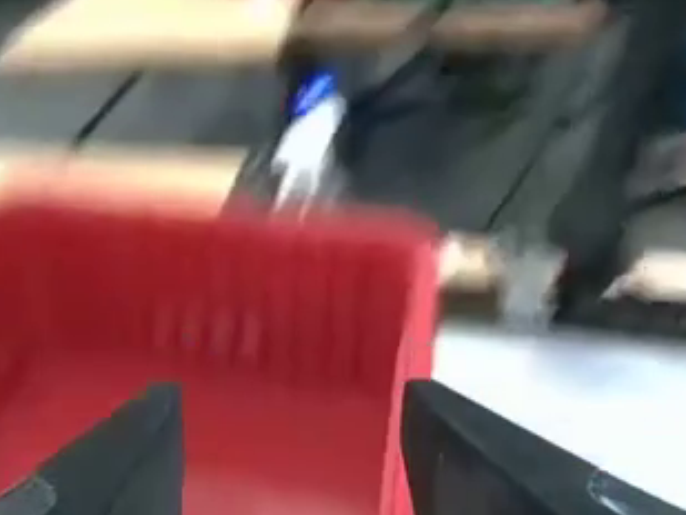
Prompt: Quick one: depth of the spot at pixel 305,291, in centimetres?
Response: Depth: 65 cm.

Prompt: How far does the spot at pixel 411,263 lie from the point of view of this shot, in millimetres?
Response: Its depth is about 617 mm.

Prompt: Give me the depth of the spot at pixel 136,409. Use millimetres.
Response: The depth is 88 mm.

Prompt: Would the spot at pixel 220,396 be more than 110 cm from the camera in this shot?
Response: No.

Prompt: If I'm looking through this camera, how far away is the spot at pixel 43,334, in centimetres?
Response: Depth: 72 cm.

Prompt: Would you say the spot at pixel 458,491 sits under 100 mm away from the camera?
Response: Yes.

